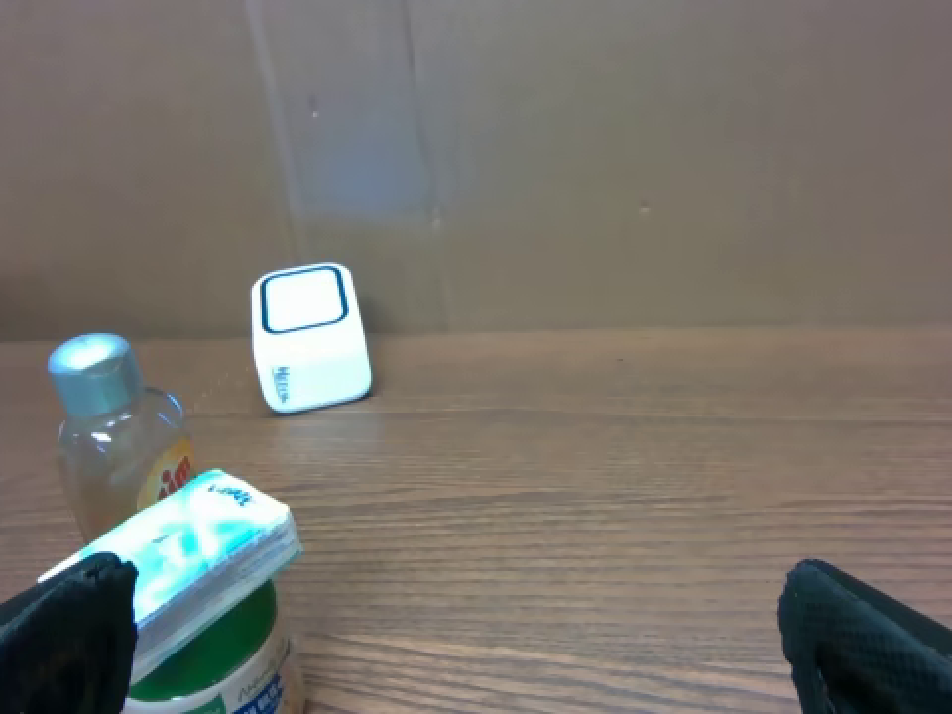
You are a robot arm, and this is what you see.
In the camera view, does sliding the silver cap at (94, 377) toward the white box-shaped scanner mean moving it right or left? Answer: right
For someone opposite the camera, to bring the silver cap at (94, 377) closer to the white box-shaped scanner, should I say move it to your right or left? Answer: left
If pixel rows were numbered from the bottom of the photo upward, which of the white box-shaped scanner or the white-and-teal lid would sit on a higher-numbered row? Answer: the white box-shaped scanner
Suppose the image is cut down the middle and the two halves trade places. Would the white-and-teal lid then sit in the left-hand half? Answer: no
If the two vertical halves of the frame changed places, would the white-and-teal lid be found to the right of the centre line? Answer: yes
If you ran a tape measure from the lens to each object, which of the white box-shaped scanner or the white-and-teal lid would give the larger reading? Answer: the white box-shaped scanner
